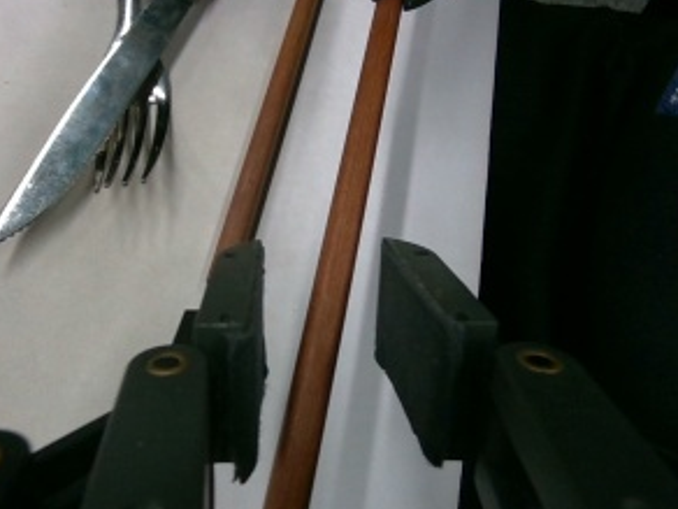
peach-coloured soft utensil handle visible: no
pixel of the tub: tub not visible
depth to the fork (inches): 6
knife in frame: yes
